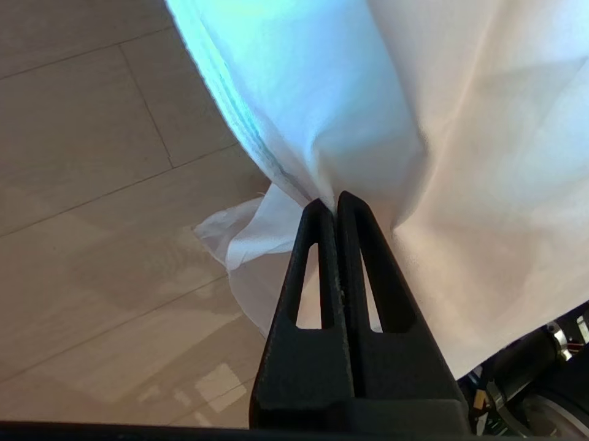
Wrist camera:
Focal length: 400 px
[request] How far do you reckon the pale floor at (41, 183) is from the point at (91, 26)?
[a] 17.5 cm
[b] 25.3 cm
[c] 36.8 cm
[reply] [b]
[request] What depth would a depth sensor at the camera report for the pale floor at (41, 183)?
[a] 22.7 cm
[b] 61.3 cm
[c] 100.9 cm
[d] 37.3 cm
[reply] [b]
[request] I'd like the distance from the camera to the point at (100, 270).
[a] 65.8 cm
[b] 33.3 cm
[c] 130.0 cm
[reply] [a]
[request] How much distance separates the camera from the point at (69, 360)?
[a] 34.6 cm
[b] 66.1 cm
[c] 9.5 cm
[d] 18.1 cm
[reply] [b]
[request] Find the distance between the point at (151, 252) and the camera.
[a] 68.3 cm
[b] 102.0 cm
[reply] [a]
[request] At what distance from the camera does the point at (105, 73) appear?
[a] 123.2 cm
[b] 62.6 cm
[c] 31.8 cm
[d] 242.4 cm
[reply] [b]
